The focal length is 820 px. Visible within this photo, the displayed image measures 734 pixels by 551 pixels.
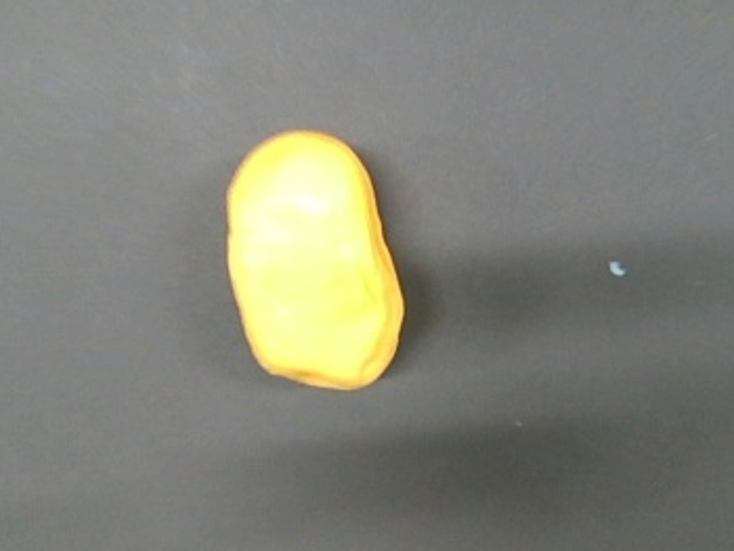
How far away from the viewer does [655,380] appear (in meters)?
0.329

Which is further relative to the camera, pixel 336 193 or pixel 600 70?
pixel 600 70

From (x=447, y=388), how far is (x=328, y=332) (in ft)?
0.244

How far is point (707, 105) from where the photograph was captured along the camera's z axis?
0.311m

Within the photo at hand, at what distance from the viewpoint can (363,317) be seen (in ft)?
0.911

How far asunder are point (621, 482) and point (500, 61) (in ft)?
0.586

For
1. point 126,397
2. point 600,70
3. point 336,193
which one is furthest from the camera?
point 126,397

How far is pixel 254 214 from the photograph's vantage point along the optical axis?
27.6cm

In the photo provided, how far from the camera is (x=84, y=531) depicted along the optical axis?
34.0cm

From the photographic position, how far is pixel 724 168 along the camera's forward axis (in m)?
0.315

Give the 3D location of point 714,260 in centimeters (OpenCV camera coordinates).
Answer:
(13.7, -0.5, 32.1)

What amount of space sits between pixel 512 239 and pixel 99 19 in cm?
17.5

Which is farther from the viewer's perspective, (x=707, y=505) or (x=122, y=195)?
(x=707, y=505)

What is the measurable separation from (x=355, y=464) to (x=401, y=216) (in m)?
0.104

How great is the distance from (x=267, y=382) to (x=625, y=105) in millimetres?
176

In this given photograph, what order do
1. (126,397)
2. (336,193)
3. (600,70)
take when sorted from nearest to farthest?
(336,193) → (600,70) → (126,397)

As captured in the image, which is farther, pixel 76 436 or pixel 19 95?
pixel 76 436

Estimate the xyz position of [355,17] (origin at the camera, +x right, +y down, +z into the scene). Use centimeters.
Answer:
(-0.4, -9.4, 30.7)

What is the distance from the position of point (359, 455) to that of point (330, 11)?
0.174 meters

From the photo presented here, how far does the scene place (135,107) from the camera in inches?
12.26

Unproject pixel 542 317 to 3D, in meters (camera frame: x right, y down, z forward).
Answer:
(0.070, 0.017, 0.325)

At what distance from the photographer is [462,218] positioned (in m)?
0.319

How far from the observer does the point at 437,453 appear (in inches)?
13.16
